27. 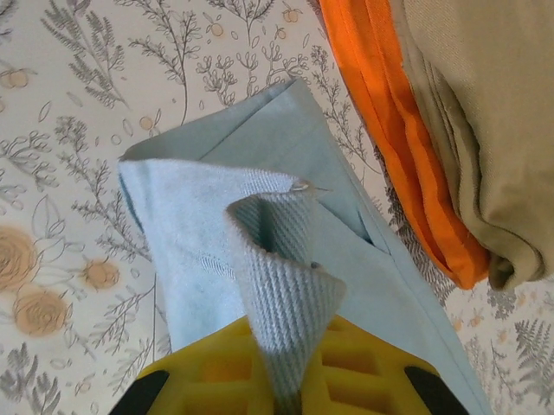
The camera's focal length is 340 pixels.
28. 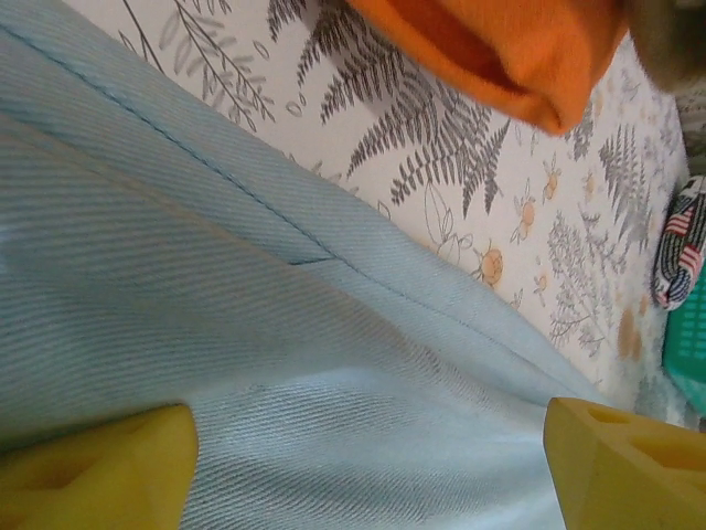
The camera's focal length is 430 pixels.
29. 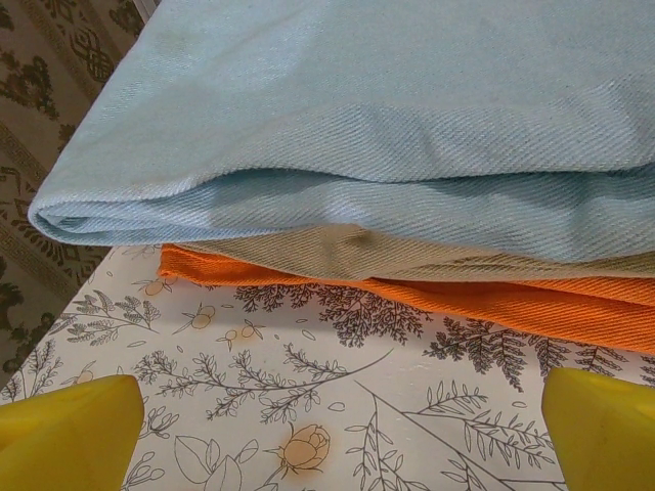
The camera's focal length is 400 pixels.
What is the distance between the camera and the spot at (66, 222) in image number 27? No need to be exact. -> 0.21 m
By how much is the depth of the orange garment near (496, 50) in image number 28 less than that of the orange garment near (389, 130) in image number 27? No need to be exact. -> 0.20 m
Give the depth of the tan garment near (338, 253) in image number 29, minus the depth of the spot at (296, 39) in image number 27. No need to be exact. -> -0.12 m
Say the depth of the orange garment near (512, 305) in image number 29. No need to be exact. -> 0.17 m
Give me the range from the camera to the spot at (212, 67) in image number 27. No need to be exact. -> 0.25 m
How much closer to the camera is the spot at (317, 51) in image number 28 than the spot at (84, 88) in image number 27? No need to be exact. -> 0.09 m
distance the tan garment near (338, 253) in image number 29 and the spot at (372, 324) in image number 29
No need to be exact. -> 0.05 m
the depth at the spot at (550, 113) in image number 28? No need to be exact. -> 0.12 m
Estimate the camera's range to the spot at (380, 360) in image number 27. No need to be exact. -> 0.07 m
